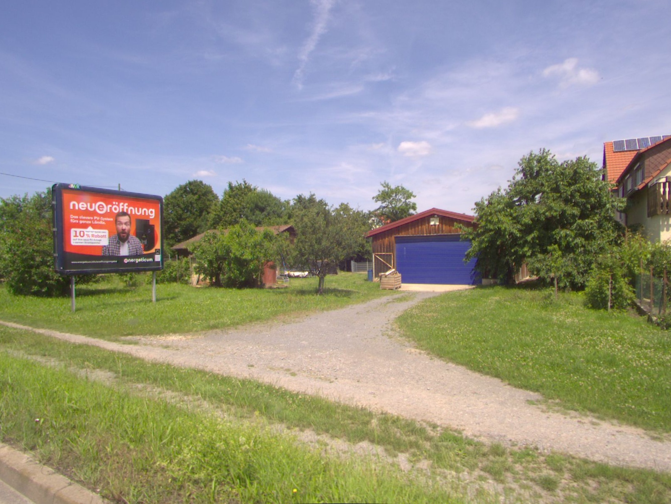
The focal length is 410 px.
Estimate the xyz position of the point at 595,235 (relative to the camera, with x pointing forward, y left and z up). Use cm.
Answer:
(1901, -1208, 72)

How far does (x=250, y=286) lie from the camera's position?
76.8 feet

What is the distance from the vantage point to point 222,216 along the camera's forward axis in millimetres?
55839

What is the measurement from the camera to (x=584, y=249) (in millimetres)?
18582

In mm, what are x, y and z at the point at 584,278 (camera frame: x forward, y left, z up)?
(18010, -10982, -1137)

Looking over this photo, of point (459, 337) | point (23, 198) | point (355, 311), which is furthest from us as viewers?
point (23, 198)

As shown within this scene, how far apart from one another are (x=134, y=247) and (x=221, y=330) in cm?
634

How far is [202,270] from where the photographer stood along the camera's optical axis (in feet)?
76.8

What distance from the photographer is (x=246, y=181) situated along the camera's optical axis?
56.5 meters

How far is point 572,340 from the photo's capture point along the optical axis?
8.34m

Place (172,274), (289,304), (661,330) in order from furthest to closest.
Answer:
(172,274), (289,304), (661,330)

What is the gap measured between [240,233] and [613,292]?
1657cm

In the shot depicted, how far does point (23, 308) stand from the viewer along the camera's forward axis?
14.6 m

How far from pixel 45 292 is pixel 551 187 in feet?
82.5

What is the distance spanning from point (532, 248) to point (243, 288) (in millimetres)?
15415

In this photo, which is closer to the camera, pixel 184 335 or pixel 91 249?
pixel 184 335

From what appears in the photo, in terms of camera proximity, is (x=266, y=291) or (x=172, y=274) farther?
(x=172, y=274)

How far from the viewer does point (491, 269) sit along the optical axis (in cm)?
2198

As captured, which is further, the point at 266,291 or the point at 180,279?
the point at 180,279

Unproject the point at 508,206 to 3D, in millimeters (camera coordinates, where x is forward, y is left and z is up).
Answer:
(21965, -9261, 2324)

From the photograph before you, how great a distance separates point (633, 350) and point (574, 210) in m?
12.8

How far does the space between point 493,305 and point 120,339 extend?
37.8ft

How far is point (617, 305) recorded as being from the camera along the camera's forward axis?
12.5 metres
